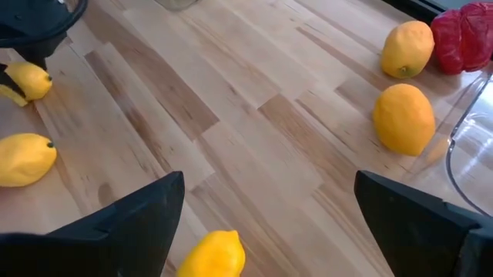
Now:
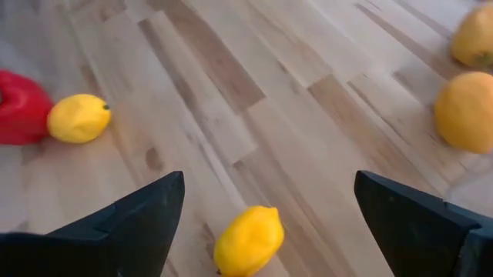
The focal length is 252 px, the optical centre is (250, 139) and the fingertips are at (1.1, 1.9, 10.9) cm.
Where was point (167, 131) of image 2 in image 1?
[120, 163]
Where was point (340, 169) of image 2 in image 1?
[297, 185]
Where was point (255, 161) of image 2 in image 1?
[213, 185]
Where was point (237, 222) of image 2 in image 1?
[197, 249]
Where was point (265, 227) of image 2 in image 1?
[225, 251]
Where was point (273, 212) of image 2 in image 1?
[233, 236]
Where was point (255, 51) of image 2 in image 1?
[206, 76]
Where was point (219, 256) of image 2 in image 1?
out of view
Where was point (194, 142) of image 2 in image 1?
[150, 173]
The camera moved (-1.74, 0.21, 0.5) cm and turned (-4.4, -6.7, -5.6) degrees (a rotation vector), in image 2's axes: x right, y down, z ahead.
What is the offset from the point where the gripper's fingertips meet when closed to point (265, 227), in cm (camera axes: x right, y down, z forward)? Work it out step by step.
Match in image 1: (225, 251)
Lens distortion: small
Corrected for the turn = (225, 251) rotated by (4.4, 6.7, 5.6) degrees = (245, 226)
Shift in x = 245 − 265 = -20 px
Pixels from centre = 245 − 250 = -5 px
Depth = (focal length × move right − pixels from centre × move ahead) / shift = (252 × (-1.74) − (-5) × 0.5) / (-20) = (-438.48 − (-2.5)) / (-20) = -435.98 / (-20) = 21.8 cm
Right of the camera = (x − centre x) × depth / focal length = (265 − 250) × 21.8 / 252 = 1.3 cm
Down from the camera = (y − centre y) × depth / focal length = (227 − 139) × 21.8 / 252 = 7.6 cm
From the fingertips = (right, down, depth) − fingertips = (1.3, 7.6, 21.8) − (1.1, 1.9, 10.9) = (0.2, 5.7, 10.9) cm
If I closed now, would that point be between the fingertips? no
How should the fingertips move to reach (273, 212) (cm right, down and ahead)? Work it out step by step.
Match in image 1: (233, 236)
Lens distortion: small
Corrected for the turn = (233, 236) rotated by (4.4, 6.7, 5.6) degrees = (254, 214)
Shift in x = 254 − 273 = -19 px
Pixels from centre = 254 − 250 = 4 px
Depth = (focal length × move right − pixels from centre × move ahead) / shift = (252 × (-1.74) − 4 × 0.5) / (-19) = (-438.48 − 2) / (-19) = -440.48 / (-19) = 23.2 cm
Right of the camera = (x − centre x) × depth / focal length = (273 − 250) × 23.2 / 252 = 2.1 cm
Down from the camera = (y − centre y) × depth / focal length = (212 − 139) × 23.2 / 252 = 6.7 cm
From the fingertips = (right, down, depth) − fingertips = (2.1, 6.7, 23.2) − (1.1, 1.9, 10.9) = (1.0, 4.8, 12.3) cm
If I closed now, would that point be between the fingertips? no
